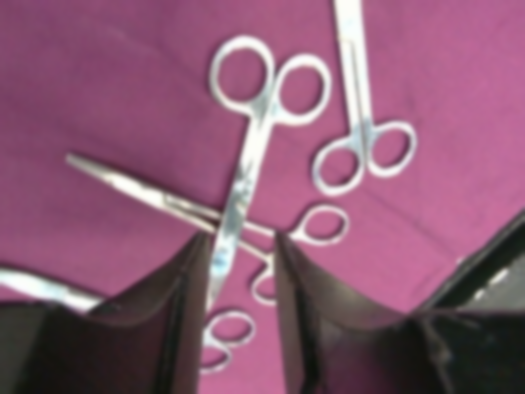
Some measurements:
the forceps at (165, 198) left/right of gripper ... left
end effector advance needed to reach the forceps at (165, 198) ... 2.2 centimeters
